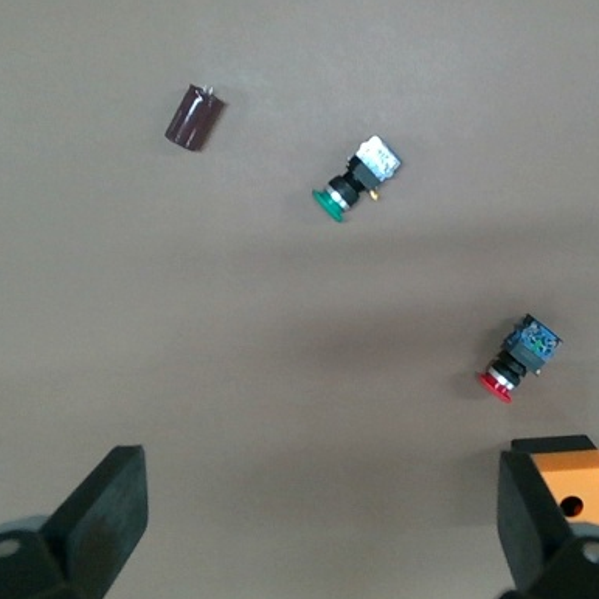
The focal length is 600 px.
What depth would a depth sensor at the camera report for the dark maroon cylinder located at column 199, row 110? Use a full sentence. The estimated depth of the dark maroon cylinder located at column 199, row 110 from the camera is 51.1 cm.
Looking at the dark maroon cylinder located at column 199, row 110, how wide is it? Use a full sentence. The real width of the dark maroon cylinder located at column 199, row 110 is roughly 3.1 cm.
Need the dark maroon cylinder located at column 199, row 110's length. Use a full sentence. In the real world, the longest dimension of the dark maroon cylinder located at column 199, row 110 is about 5.3 cm.
